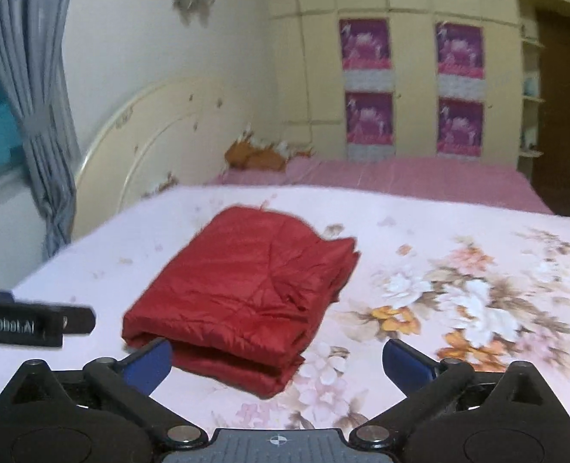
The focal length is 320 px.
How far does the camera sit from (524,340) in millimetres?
305

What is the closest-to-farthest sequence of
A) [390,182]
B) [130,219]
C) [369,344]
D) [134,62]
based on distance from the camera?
1. [369,344]
2. [130,219]
3. [134,62]
4. [390,182]

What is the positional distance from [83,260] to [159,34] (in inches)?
50.47

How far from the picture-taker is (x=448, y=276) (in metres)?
0.446

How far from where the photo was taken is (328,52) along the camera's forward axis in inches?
87.91

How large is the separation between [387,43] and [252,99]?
44.27 inches

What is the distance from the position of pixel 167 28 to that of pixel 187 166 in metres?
0.771

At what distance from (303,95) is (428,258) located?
229.3cm

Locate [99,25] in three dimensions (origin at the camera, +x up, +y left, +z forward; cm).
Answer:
(89.3, 76.3, 96.7)

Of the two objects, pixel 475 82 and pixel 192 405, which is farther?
pixel 475 82

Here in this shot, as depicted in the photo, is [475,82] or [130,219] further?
[475,82]

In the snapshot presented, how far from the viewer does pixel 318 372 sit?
0.318 metres

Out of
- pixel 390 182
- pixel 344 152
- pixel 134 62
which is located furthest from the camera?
pixel 344 152

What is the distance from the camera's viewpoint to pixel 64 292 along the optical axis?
48.4cm

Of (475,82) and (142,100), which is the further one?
(475,82)

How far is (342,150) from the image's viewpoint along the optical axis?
2.580m

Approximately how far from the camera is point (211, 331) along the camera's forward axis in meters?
0.303

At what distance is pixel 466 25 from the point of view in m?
1.732

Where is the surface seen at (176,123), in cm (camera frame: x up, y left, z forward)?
(53.5, 52.4, 143.6)

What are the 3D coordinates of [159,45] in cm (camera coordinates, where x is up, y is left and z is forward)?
(94.0, 61.0, 130.9)

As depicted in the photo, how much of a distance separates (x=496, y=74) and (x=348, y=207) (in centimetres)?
217.9

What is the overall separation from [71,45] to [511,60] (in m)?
2.717

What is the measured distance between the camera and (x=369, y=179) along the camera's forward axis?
1.703 m
